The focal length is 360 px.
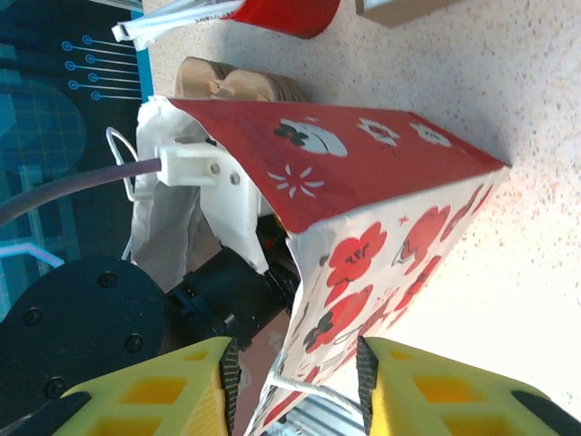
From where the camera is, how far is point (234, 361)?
91mm

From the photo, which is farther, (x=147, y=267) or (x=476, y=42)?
(x=476, y=42)

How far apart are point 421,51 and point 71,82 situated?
2.251ft

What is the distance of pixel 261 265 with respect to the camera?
0.657 ft

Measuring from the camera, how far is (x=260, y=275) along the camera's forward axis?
0.209 metres

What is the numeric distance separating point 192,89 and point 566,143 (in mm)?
438

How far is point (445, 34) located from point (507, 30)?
0.166 feet

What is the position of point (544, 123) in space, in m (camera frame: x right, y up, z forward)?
(0.197, 0.077, 0.275)

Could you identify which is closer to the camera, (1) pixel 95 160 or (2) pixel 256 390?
(2) pixel 256 390

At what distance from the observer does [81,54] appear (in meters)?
0.714

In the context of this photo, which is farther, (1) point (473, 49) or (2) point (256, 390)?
(1) point (473, 49)

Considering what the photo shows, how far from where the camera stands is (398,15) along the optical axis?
1.053ft

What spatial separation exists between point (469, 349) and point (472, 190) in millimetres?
179

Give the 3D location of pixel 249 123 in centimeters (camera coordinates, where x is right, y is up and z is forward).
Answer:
(-2.1, 4.8, 17.5)

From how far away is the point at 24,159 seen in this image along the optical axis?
65.8cm

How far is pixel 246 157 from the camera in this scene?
0.493ft

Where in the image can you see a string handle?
(313, 391)

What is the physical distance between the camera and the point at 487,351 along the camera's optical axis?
33.4 centimetres
